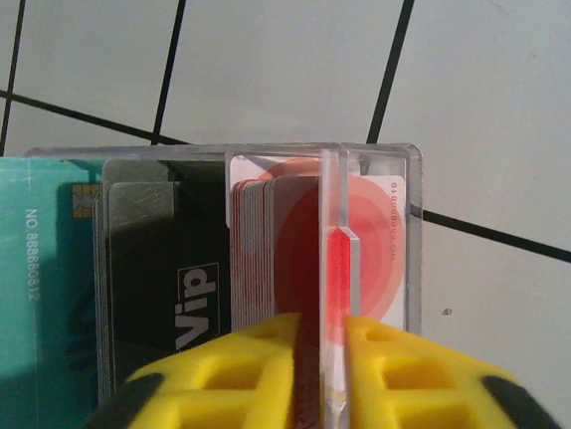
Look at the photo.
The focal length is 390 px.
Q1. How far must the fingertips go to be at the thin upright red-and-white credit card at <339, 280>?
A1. 2.0 cm

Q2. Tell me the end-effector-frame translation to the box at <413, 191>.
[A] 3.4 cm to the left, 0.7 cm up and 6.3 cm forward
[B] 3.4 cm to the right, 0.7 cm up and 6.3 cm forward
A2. [B]

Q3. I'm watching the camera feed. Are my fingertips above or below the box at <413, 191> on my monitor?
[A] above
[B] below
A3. [B]

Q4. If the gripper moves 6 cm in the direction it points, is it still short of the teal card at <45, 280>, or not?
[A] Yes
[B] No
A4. [B]

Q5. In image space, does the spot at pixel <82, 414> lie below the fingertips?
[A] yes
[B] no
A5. [A]

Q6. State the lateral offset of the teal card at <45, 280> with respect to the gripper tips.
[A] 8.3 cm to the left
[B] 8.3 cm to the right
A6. [A]

